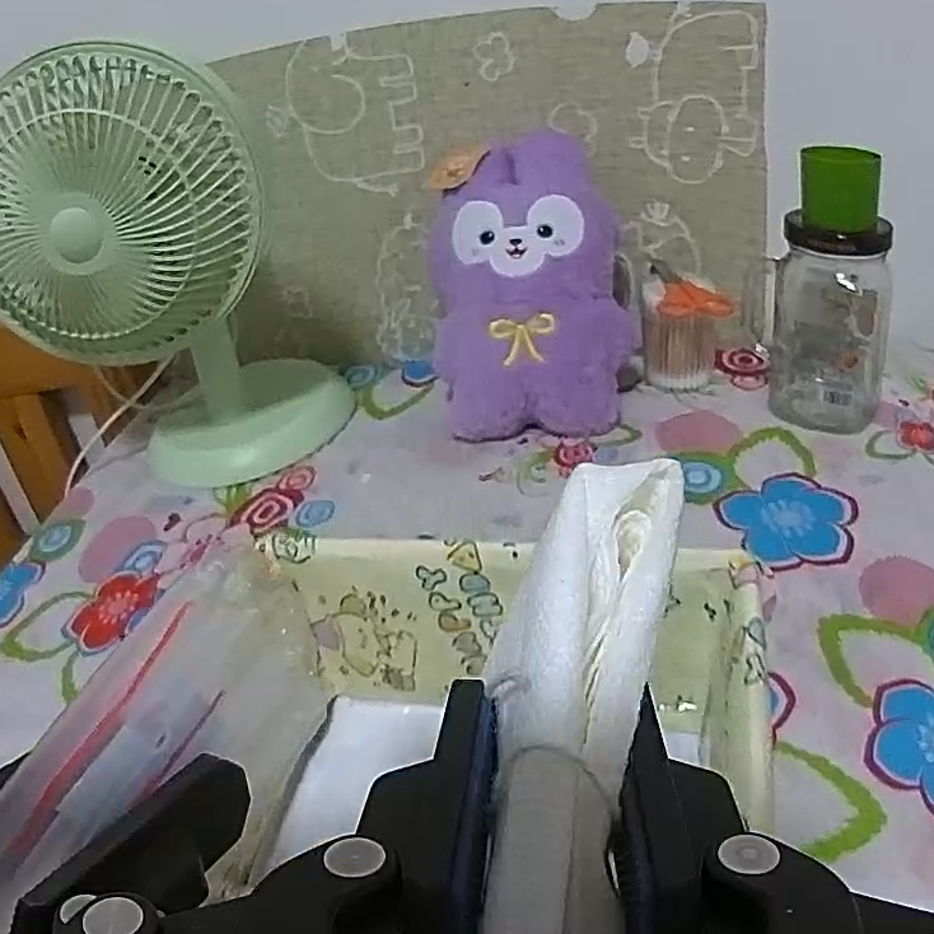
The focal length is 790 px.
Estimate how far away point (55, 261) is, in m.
0.385
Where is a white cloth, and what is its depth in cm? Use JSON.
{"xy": [561, 690], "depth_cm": 9.1}
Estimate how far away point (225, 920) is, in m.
0.072
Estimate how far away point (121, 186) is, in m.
0.369
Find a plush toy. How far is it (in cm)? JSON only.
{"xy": [533, 334], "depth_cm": 51.0}
